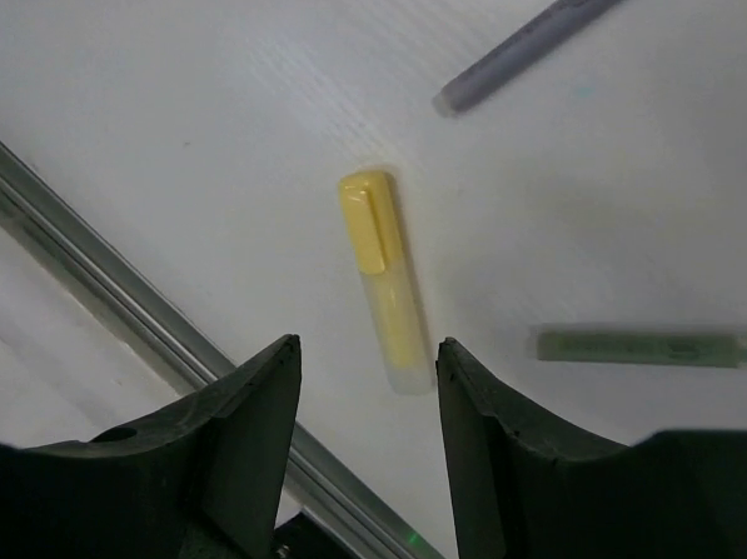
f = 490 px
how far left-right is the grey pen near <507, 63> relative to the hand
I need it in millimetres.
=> For the grey pen near <507, 63>: 49mm to the right.
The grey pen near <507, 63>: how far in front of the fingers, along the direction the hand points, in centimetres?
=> 9.4cm more.
